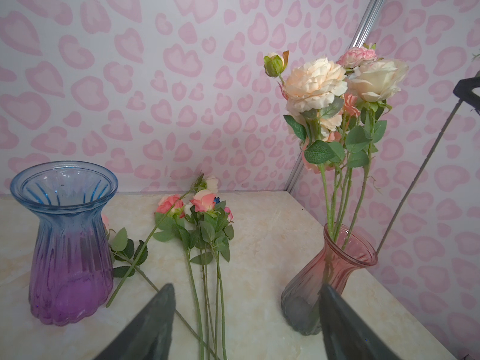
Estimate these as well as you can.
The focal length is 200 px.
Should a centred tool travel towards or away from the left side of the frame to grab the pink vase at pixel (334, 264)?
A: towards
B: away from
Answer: B
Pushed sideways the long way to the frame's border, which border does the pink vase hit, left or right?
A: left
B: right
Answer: A
